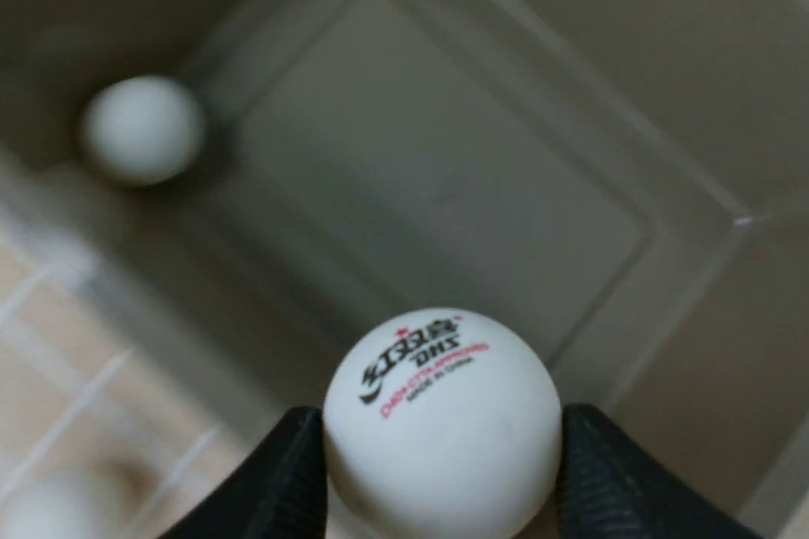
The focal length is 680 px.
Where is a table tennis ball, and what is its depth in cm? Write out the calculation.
Position in the image: (441, 409)
Edges: (324, 423), (561, 423)
Size in the image = 561 - 324 = 237 px
Actual size ≈ 3.7 cm
Depth = focal length · actual size / size in the image = 680 · 3.7 / 237 = 10.6 cm
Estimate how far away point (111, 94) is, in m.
0.248
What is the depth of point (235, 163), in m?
0.283
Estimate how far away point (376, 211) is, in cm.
28.8
